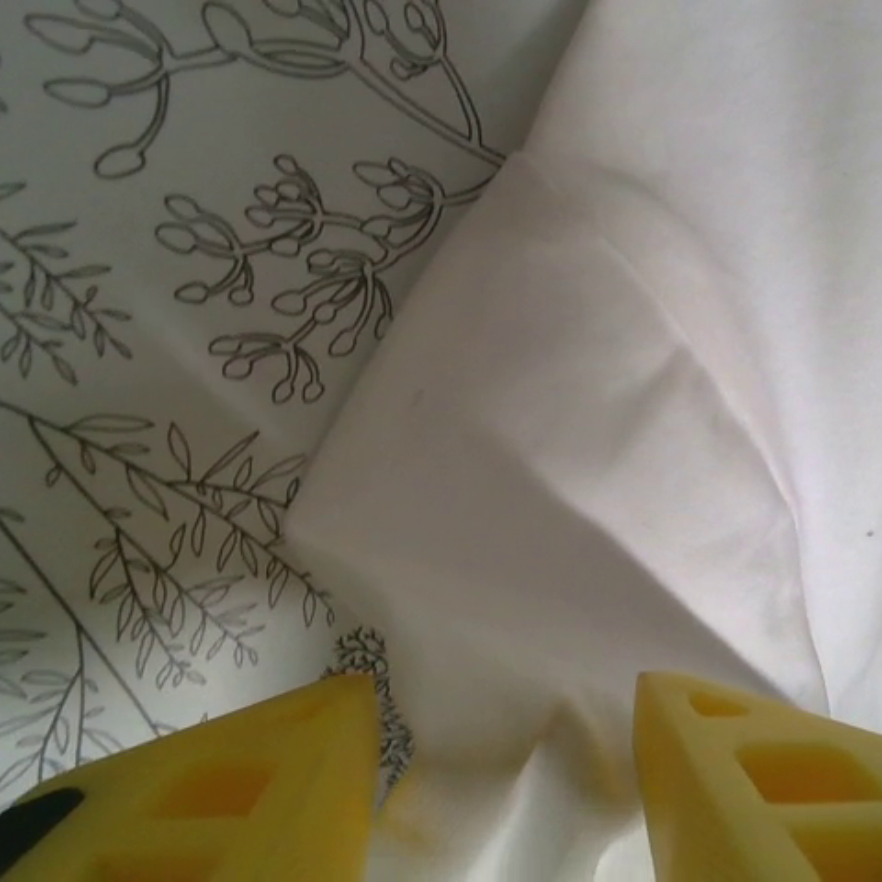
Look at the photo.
How far does the hand have to reach forward to get level with the fabric at [713, 408] (m)? Round it.
Around 0.06m.
Is the fabric at [713, 408] positioned to the left or right of the gripper in this frame?
Right.
